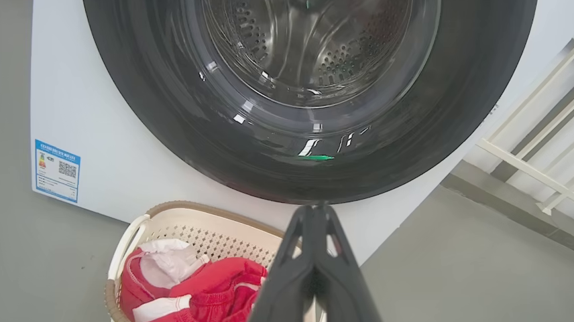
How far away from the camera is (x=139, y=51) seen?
0.403m

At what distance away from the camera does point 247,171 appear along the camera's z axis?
1.572 feet

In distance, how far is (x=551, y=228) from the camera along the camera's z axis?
4.577ft

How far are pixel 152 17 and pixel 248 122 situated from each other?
0.168 metres

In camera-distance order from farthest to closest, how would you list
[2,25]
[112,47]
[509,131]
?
[509,131], [2,25], [112,47]

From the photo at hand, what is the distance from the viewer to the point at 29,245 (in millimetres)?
482

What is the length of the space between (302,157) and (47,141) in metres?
0.374

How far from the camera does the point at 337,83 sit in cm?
46.4

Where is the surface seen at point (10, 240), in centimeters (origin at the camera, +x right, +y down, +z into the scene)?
(-39.0, 11.3, 47.3)

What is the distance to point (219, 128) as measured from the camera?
18.38 inches

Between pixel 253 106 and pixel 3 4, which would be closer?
pixel 253 106

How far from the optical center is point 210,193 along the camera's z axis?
21.34 inches

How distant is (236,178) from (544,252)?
1.590 m

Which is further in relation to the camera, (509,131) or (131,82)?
(509,131)

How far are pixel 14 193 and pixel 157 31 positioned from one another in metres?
0.360

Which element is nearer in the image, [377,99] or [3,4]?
[377,99]

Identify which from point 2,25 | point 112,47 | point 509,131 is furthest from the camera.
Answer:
point 509,131

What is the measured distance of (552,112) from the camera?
4.112 feet

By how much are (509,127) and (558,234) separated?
60.2 centimetres

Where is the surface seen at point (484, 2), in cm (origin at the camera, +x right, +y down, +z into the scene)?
(21.0, -17.0, 33.6)

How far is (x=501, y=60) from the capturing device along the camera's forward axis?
35.2 cm

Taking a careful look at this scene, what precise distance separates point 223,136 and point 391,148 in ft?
0.776

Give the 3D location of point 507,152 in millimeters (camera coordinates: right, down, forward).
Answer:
(990, -39, 1374)
